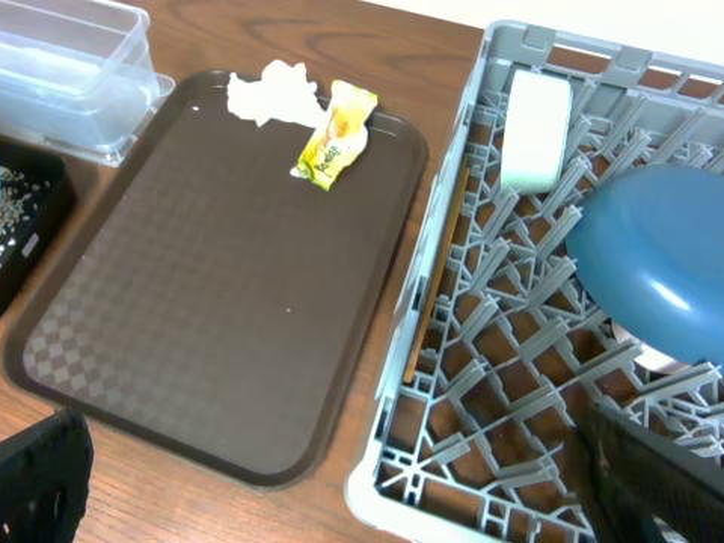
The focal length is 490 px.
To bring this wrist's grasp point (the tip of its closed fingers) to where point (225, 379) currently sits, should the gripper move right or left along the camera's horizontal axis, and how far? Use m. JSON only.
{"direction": "left", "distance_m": 0.110}

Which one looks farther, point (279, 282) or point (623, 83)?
point (623, 83)

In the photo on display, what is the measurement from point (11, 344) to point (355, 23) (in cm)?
54.6

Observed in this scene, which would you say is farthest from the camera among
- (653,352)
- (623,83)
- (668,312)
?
(623,83)

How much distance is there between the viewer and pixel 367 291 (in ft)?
1.516

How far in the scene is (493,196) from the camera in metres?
0.514

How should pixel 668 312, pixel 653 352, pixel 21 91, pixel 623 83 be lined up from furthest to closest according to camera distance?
pixel 623 83 → pixel 21 91 → pixel 653 352 → pixel 668 312

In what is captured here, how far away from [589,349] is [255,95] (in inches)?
16.79

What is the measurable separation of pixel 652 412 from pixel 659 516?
0.413 meters

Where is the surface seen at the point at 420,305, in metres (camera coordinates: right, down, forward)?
(0.041, 0.025, 0.362)

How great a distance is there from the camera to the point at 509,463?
40.4 centimetres

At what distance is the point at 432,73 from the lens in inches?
23.91

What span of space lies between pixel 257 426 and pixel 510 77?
1.497 ft

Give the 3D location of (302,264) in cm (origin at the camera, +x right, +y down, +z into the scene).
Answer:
(-5.8, -0.7, 47.1)

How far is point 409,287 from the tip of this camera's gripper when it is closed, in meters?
0.301

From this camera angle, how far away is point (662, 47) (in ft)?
2.010

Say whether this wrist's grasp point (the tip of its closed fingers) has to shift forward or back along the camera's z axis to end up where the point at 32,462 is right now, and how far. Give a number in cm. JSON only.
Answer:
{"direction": "back", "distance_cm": 2.3}

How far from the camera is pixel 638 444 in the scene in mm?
83

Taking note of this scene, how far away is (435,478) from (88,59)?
594 mm

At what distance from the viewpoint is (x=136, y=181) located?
0.499 metres

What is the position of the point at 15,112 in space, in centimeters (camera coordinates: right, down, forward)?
(-36.2, -16.7, 47.9)

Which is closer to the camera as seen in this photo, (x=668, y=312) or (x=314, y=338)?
(x=668, y=312)

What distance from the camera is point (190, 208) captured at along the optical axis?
490 mm

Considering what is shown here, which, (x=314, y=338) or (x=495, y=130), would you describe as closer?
(x=314, y=338)

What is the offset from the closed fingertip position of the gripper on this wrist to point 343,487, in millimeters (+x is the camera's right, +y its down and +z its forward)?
(-7, 136, 290)

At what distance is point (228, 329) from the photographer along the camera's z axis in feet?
1.428

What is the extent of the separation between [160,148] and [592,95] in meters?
0.475
